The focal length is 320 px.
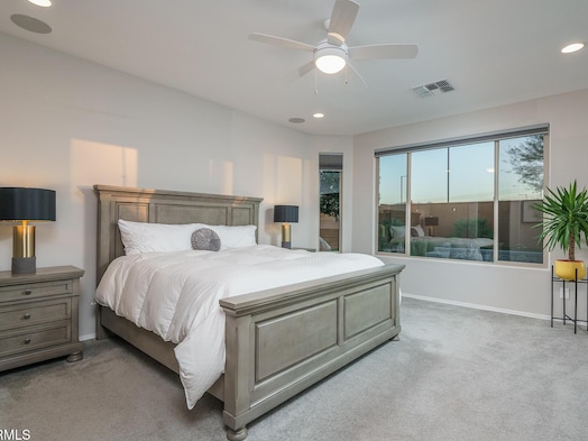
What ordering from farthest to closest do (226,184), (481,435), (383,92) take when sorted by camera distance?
(226,184), (383,92), (481,435)

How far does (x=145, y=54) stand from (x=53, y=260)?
2.18 meters

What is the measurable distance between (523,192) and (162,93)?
4.87m

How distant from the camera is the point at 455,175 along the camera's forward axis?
492cm

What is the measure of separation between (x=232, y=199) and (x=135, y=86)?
1737 millimetres

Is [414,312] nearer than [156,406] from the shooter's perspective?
No

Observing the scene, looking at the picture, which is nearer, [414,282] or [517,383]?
[517,383]

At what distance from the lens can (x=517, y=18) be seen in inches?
95.4

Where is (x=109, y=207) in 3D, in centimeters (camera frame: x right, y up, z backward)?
(-190, 14, -344)

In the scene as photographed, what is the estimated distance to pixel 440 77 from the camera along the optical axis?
352 centimetres

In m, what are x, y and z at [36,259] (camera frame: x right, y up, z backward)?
(-2.34, -0.36, -3.07)

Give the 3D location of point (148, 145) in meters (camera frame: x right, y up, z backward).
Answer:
(-1.70, 0.89, -3.88)

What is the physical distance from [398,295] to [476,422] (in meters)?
1.47

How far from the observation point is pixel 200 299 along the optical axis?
200 cm

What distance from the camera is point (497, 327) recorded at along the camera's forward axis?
12.2 ft

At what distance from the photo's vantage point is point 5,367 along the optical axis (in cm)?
257

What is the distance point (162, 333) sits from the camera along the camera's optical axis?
7.37 ft

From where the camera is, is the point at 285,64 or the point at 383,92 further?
the point at 383,92

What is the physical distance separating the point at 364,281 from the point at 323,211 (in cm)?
329

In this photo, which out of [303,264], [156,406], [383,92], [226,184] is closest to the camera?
[156,406]

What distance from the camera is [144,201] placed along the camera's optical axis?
3.70 metres

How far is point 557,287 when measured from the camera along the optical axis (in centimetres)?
393

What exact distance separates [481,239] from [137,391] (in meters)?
4.59
